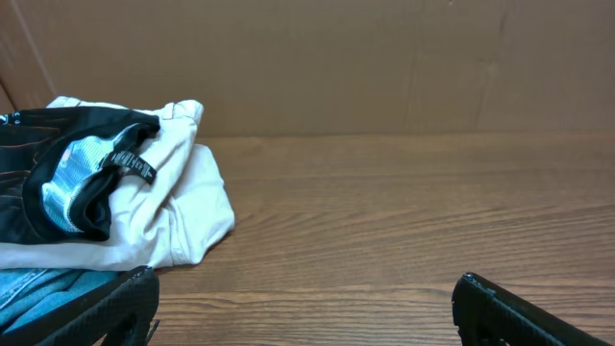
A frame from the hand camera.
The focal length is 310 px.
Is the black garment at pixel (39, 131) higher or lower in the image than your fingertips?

The black garment at pixel (39, 131) is higher in the image.

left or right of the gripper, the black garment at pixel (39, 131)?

That's left.

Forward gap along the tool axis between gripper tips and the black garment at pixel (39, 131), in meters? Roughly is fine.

0.25 m more.

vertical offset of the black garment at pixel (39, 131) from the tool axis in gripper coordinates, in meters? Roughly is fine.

It's 0.03 m down in the gripper's frame.

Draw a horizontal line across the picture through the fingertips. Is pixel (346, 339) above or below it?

In the picture, pixel (346, 339) is below the fingertips.

